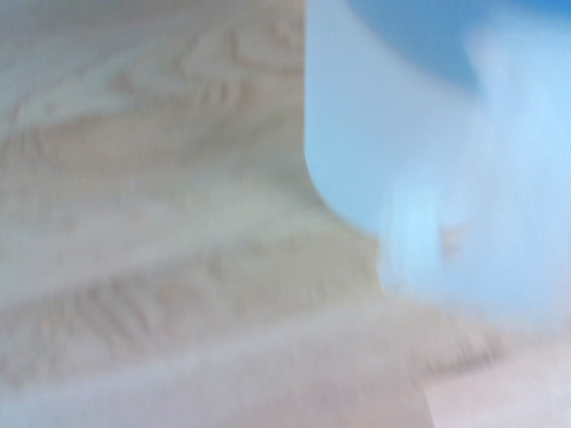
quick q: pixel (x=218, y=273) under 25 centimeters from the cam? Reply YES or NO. NO.
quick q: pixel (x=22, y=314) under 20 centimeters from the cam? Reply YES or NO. NO.
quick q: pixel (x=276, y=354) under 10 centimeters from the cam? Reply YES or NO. NO.
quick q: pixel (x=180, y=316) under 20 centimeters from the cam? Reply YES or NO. NO.
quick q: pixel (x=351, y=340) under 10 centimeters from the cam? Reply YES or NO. NO.
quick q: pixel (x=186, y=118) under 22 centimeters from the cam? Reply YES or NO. NO.
